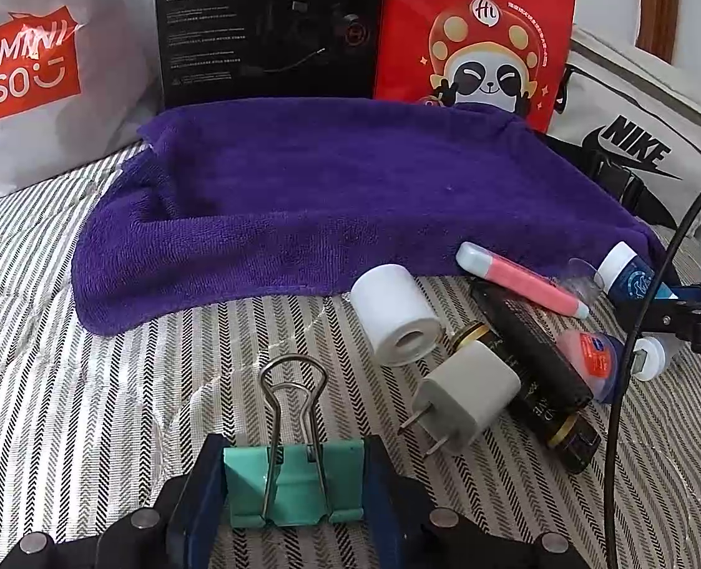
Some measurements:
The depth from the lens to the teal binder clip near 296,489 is 99 mm.
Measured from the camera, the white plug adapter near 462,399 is 114 mm away.
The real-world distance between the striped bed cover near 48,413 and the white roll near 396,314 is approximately 143 mm.
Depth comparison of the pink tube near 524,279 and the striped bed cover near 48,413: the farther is the pink tube.
